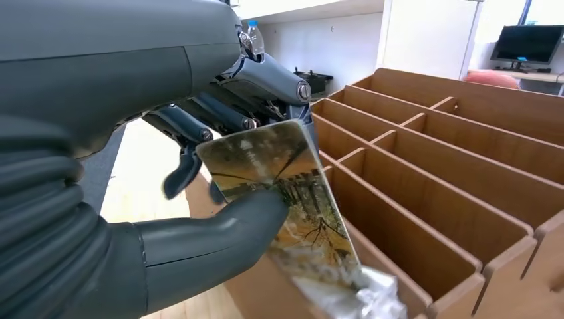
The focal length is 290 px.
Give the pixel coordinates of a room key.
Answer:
(286,200)

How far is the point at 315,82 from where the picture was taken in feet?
2.739
